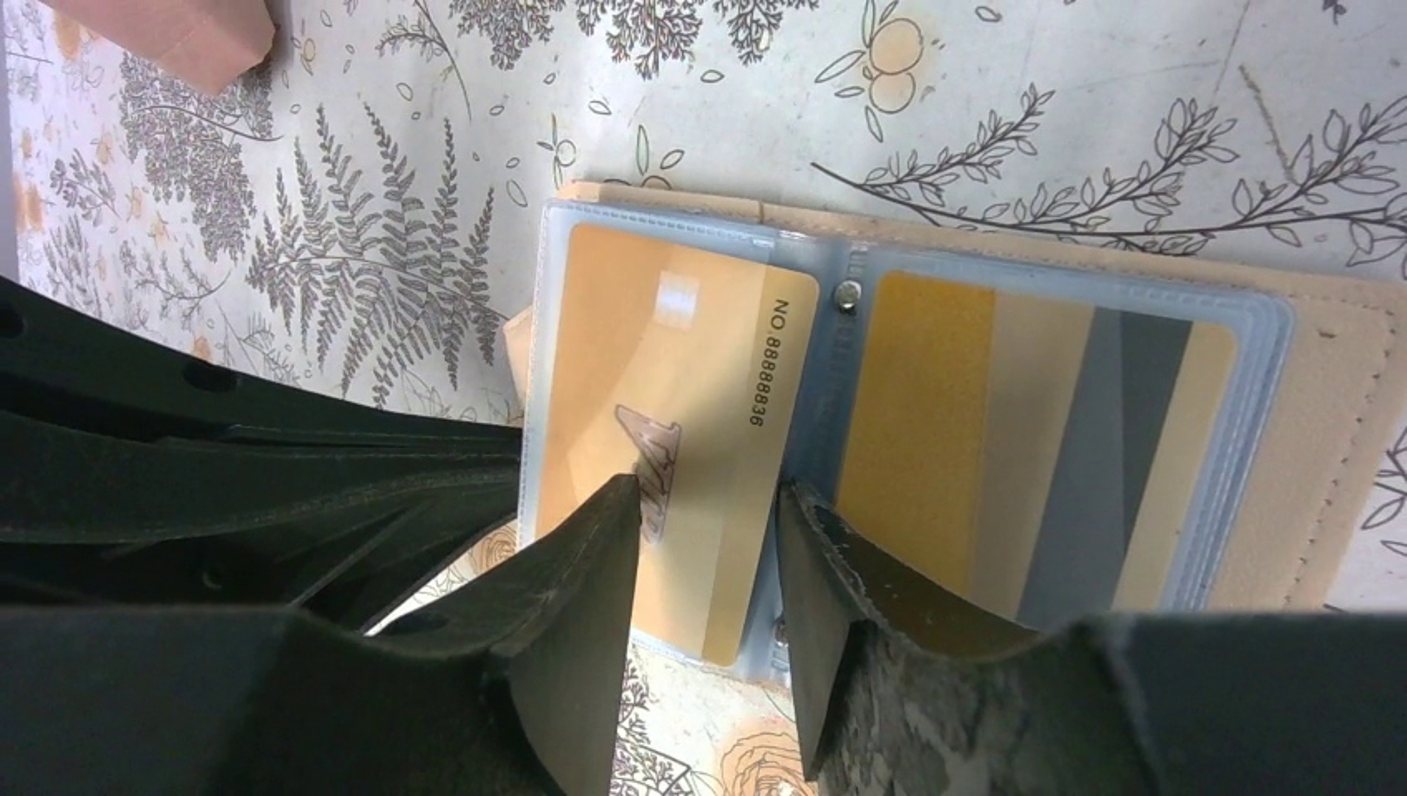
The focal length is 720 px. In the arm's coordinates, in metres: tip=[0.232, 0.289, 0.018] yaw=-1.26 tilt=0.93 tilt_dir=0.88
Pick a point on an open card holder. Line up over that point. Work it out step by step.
Open card holder: at (1328, 448)
Spot straight below the gripper: (718, 490)
Offset right in the image ≈ 0.099 m
Offset up in the image ≈ 0.018 m
Image right, in the arm's axes = (cos(yaw), sin(yaw)) = (cos(-1.26), sin(-1.26)) = (0.306, -0.952)
Image up, in the arm's axes = (-sin(yaw), cos(yaw)) = (0.952, 0.306)
Move = offset right × image right + offset up × image up = 0.099 × (0.306, -0.952) + 0.018 × (0.952, 0.306) = (0.047, -0.089) m
Goal = tip + move = (0.232, 0.289) + (0.047, -0.089) = (0.279, 0.200) m
Length of the move = √(0.047² + (-0.089)²) = 0.101 m
Lined up already (within 0.02 m)? 0.101 ≥ 0.02, so no
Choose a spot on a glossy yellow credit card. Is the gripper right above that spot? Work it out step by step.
Glossy yellow credit card: at (681, 367)
Spot straight below the gripper: (718, 490)
Offset right in the image ≈ -0.005 m
Offset up in the image ≈ 0.026 m
Image right, in the arm's axes = (cos(yaw), sin(yaw)) = (cos(-1.26), sin(-1.26)) = (0.306, -0.952)
Image up, in the arm's axes = (-sin(yaw), cos(yaw)) = (0.952, 0.306)
Move = offset right × image right + offset up × image up = -0.005 × (0.306, -0.952) + 0.026 × (0.952, 0.306) = (0.023, 0.013) m
Goal = tip + move = (0.232, 0.289) + (0.023, 0.013) = (0.255, 0.302) m
Length of the move = √(0.023² + 0.013²) = 0.026 m
Lined up (within 0.02 m)? 0.026 ≥ 0.02, so no
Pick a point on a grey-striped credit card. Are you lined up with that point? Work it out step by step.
Grey-striped credit card: at (1029, 431)
Spot straight below the gripper: (718, 490)
Offset right in the image ≈ 0.060 m
Offset up in the image ≈ 0.017 m
Image right, in the arm's axes = (cos(yaw), sin(yaw)) = (cos(-1.26), sin(-1.26)) = (0.306, -0.952)
Image up, in the arm's axes = (-sin(yaw), cos(yaw)) = (0.952, 0.306)
Move = offset right × image right + offset up × image up = 0.060 × (0.306, -0.952) + 0.017 × (0.952, 0.306) = (0.035, -0.052) m
Goal = tip + move = (0.232, 0.289) + (0.035, -0.052) = (0.267, 0.237) m
Length of the move = √(0.035² + (-0.052)²) = 0.063 m
Lined up (within 0.02 m)? 0.063 ≥ 0.02, so no
